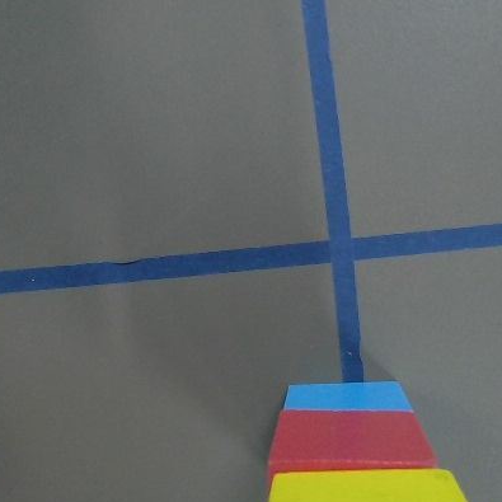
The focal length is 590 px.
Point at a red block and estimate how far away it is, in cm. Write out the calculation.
Position in the image: (314, 440)
Endpoints: (272, 447), (422, 432)
Size in the image = √((422 - 272)² + (447 - 432)²) = 151 px
Actual size ≈ 5.3 cm
Distance = focal length · actual size / size in the image = 590 · 5.3 / 151 = 20.7 cm
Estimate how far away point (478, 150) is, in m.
0.263
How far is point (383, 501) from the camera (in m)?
0.164
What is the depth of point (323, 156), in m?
0.262
